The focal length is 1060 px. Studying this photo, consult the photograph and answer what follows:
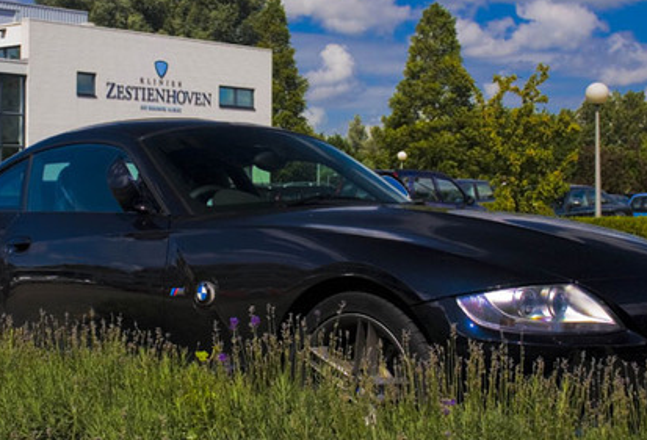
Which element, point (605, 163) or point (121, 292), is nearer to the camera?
point (121, 292)

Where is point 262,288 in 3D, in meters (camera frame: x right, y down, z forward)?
(-0.25, 0.28, 4.37)

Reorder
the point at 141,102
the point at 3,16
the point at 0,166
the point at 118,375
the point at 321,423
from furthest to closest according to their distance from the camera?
1. the point at 3,16
2. the point at 141,102
3. the point at 0,166
4. the point at 118,375
5. the point at 321,423

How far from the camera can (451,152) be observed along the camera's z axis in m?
54.8

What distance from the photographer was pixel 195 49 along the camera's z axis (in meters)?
54.4

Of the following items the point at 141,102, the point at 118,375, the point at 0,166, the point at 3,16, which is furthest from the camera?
the point at 3,16

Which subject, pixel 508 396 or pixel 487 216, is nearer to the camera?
pixel 508 396

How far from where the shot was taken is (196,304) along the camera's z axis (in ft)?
15.0

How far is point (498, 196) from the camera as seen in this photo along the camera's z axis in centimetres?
2262

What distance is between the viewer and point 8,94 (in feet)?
154

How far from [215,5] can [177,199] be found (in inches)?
2947

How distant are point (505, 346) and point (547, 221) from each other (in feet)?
3.95

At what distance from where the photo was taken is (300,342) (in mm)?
4182

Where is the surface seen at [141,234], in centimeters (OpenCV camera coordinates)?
(-84, 6, 488)

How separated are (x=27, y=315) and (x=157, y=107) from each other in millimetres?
48093

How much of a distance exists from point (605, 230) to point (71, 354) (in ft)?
8.10

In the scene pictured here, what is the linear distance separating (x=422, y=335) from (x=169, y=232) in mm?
1410

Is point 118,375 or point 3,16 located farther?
point 3,16

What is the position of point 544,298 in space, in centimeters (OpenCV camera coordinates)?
(79, 28, 387)

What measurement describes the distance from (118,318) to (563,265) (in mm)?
2034

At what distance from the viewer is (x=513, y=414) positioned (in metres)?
3.57

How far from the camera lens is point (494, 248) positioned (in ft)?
13.5

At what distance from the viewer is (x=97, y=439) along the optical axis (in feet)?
11.9
